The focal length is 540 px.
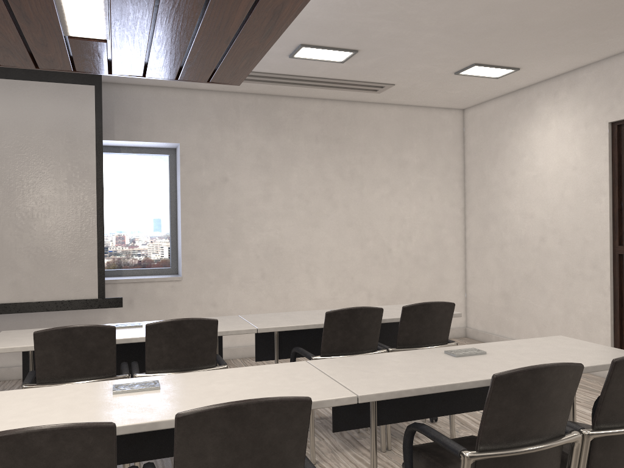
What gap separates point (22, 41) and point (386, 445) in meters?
3.24

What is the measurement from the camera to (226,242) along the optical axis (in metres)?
5.92

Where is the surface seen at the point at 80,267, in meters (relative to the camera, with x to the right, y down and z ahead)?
(-2.07, 0.30, 4.84)

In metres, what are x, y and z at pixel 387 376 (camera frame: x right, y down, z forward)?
(0.31, 0.58, 2.22)

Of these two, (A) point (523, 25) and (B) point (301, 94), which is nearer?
(A) point (523, 25)

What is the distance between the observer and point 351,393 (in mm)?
1998

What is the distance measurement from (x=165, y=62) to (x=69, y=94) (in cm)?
186

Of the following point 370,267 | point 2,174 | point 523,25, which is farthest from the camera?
point 370,267

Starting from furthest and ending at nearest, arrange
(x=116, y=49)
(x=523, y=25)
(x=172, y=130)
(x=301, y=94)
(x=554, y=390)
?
1. (x=301, y=94)
2. (x=172, y=130)
3. (x=523, y=25)
4. (x=116, y=49)
5. (x=554, y=390)

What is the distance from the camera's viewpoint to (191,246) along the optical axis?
579 centimetres

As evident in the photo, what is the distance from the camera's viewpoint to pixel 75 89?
482 cm

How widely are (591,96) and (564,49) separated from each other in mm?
696

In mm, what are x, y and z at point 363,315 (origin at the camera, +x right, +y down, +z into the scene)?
(304, 479, 3192)

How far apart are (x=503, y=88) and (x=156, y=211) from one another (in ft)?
13.4

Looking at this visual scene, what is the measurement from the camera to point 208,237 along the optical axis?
5.85m

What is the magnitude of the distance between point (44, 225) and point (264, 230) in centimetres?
225

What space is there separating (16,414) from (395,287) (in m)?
5.22

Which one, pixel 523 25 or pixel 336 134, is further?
pixel 336 134

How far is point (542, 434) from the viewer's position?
187cm

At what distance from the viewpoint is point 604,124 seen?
496 cm

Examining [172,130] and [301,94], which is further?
[301,94]

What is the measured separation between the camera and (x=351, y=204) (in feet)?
21.1

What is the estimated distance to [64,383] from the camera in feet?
8.85
